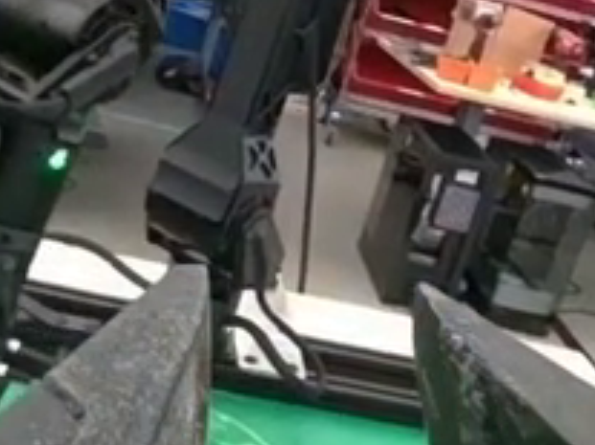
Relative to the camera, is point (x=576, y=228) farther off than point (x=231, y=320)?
Yep.
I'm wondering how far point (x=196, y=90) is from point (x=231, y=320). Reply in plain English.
My estimate is 2.64 metres.
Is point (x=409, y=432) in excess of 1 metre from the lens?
Nope.
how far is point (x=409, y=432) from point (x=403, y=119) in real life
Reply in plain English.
Roughly 2.47 metres in a straight line.
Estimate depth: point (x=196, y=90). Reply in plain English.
I'd estimate 3.21 metres.
